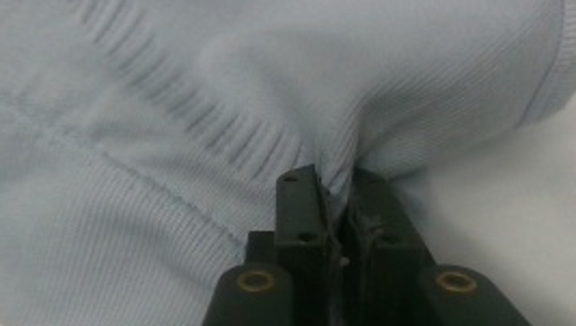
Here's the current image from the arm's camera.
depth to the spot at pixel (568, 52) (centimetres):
9.7
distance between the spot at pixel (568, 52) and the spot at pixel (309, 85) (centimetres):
5.3
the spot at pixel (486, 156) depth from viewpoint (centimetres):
12.5
